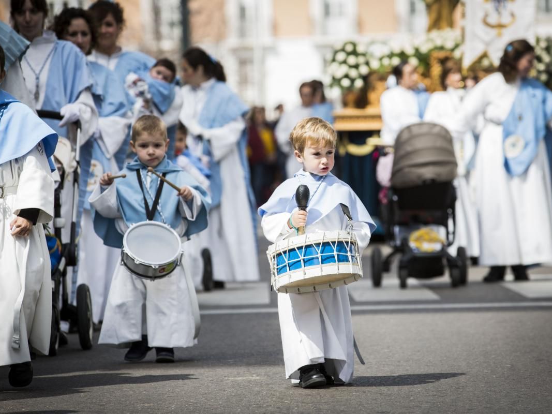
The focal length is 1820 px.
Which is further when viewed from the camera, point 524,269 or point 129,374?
point 524,269

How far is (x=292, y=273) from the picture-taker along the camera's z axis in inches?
342

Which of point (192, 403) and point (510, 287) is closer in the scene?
point (192, 403)

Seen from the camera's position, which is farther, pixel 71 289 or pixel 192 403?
pixel 71 289

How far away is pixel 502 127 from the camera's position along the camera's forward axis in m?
17.8

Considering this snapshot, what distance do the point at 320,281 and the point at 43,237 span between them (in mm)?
1627

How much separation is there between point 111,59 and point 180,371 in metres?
5.18

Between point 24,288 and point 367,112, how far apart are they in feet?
55.4

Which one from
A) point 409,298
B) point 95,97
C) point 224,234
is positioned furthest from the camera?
point 224,234

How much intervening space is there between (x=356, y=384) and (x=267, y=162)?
95.5ft

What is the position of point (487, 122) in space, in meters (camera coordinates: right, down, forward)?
(2.17, -0.86, 18.63)

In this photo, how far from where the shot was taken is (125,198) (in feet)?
36.0

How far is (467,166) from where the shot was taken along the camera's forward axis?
68.5ft

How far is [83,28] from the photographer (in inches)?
529

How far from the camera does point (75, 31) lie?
13412 millimetres

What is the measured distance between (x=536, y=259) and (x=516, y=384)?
8743mm

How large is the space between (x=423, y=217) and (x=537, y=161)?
136 cm

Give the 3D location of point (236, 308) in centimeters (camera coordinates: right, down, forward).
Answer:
(-33, 84, 1515)

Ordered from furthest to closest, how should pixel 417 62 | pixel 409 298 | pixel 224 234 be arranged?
pixel 417 62 > pixel 224 234 > pixel 409 298

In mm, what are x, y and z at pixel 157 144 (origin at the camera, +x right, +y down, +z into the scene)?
(-715, -380, 10969)

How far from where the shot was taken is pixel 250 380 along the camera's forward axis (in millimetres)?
9561

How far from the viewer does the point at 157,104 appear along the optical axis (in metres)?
15.1

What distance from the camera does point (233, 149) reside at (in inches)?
733
